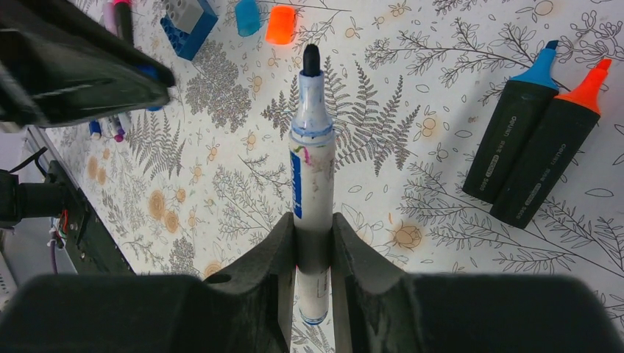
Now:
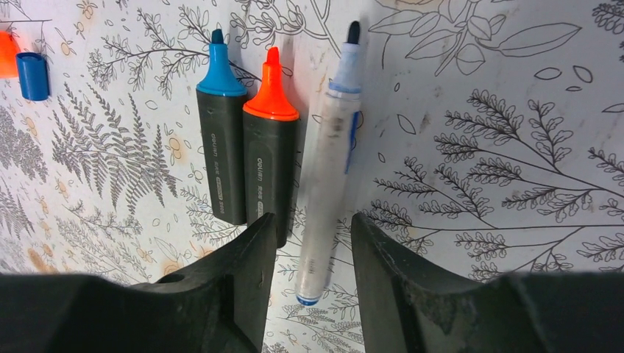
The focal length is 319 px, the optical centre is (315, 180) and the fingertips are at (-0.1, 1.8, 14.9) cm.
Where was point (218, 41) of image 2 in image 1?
[553, 47]
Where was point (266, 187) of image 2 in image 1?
[550, 170]
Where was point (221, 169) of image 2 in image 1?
[504, 148]
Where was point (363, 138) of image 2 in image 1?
out of view
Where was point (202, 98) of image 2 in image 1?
[520, 86]
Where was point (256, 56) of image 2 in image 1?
[572, 70]
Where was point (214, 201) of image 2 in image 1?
[475, 177]
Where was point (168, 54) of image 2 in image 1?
[470, 53]
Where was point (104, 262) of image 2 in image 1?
[250, 218]
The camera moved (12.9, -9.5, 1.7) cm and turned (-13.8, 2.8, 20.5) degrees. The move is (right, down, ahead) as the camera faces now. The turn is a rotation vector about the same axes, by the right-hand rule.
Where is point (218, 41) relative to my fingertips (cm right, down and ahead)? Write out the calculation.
Match in image 1: (553, 47)
Lens distortion: small
Without the rotation = (553, 47) rotated by (13.8, -2.8, -20.5) degrees = (485, -137)
Parallax in x = 485 - 218 = 267 px
Pixels from centre = 485 - 315 = 170 px
Depth = (focal length * move right - pixels from centre * move ahead) / parallax = (319 * 12.9 - 170 * 1.7) / 267 = (4115.1 - 289) / 267 = 3826.1 / 267 = 14.3 cm
Right of the camera = (x - centre x) * depth / focal length = (218 - 315) * 14.3 / 319 = -4.3 cm
Down from the camera = (y - centre y) * depth / focal length = (41 - 180) * 14.3 / 319 = -6.2 cm
Offset = (right, down, depth) - fingertips = (-4.3, -6.2, 14.3) - (-0.1, 1.8, 14.9) = (-4.2, -8.0, -0.6) cm
If I closed now, would that point be between the fingertips? no
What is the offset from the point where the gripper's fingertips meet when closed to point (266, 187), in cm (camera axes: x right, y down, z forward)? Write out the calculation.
Match in image 1: (550, 170)
Lens distortion: small
Without the rotation = (550, 170) rotated by (13.8, -2.8, -20.5) degrees = (509, 11)
Parallax in x = 509 - 266 = 243 px
Pixels from centre = 509 - 315 = 194 px
Depth = (focal length * move right - pixels from centre * move ahead) / parallax = (319 * 12.9 - 194 * 1.7) / 243 = (4115.1 - 329.8) / 243 = 3785.3 / 243 = 15.6 cm
Right of the camera = (x - centre x) * depth / focal length = (266 - 315) * 15.6 / 319 = -2.4 cm
Down from the camera = (y - centre y) * depth / focal length = (187 - 180) * 15.6 / 319 = 0.3 cm
Offset = (right, down, depth) - fingertips = (-2.4, 0.3, 15.6) - (-0.1, 1.8, 14.9) = (-2.3, -1.5, 0.7) cm
If I closed now, would that point be between the fingertips? no
